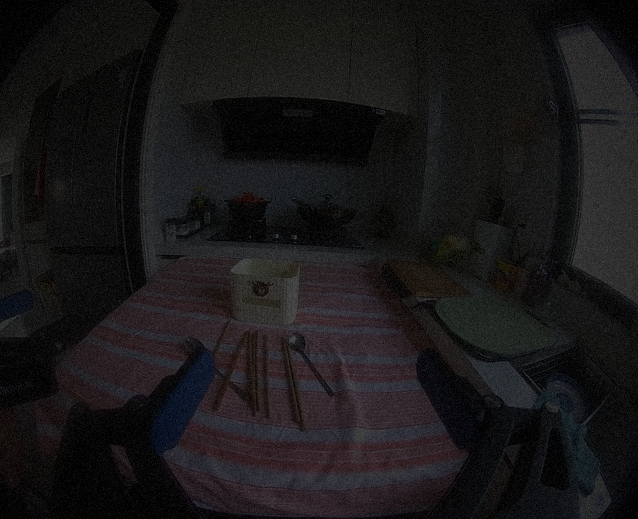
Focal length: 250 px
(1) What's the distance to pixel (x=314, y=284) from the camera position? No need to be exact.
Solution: 814 millimeters.
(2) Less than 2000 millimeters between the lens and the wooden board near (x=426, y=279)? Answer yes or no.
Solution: Yes.
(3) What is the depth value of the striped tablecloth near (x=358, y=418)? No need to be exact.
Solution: 329 millimeters.
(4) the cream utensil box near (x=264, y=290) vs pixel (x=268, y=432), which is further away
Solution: The cream utensil box near (x=264, y=290).
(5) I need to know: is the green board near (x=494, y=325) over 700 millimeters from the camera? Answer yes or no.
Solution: No.
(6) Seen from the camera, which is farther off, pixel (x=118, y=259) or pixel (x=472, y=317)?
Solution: Pixel (x=118, y=259).
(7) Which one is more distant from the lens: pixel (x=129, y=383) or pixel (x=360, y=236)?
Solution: Pixel (x=360, y=236).
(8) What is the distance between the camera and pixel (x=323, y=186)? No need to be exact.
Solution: 1457 millimeters.
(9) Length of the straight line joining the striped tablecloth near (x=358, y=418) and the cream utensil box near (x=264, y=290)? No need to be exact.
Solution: 338 millimeters.
